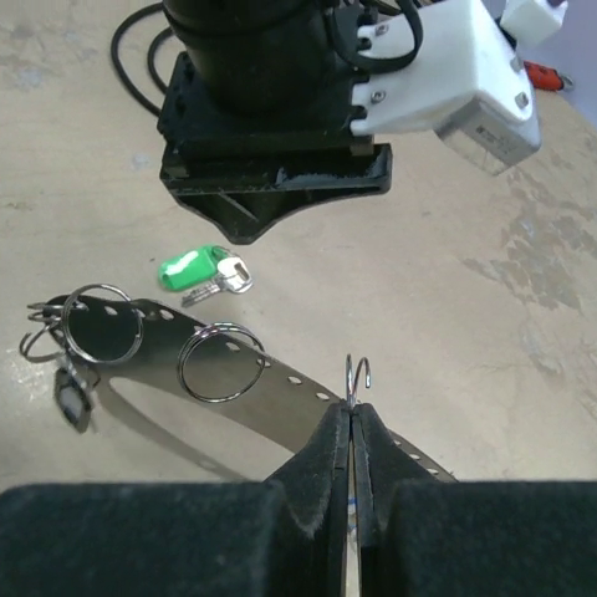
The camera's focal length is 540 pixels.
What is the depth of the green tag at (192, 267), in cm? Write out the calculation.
True span ≈ 5.1 cm
Endpoints: (160, 282), (228, 253)
Span in the image = √((228 - 160)² + (282 - 253)²) = 74 px
Depth = focal length × true span / span in the image = 540 × 5.1 / 74 = 37.2 cm
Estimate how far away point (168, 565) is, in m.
0.03
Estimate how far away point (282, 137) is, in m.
0.21
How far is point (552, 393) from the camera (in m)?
0.41
